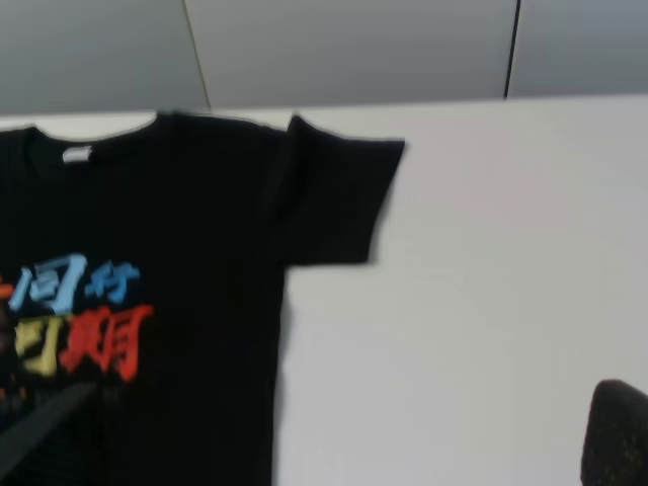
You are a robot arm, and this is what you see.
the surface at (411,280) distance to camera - 49.6 centimetres
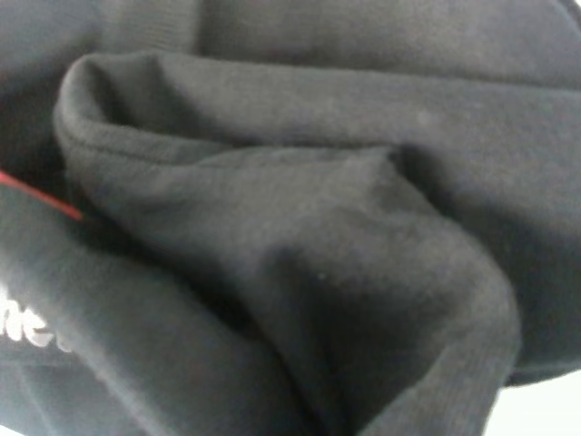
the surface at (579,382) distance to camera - 14.5 centimetres
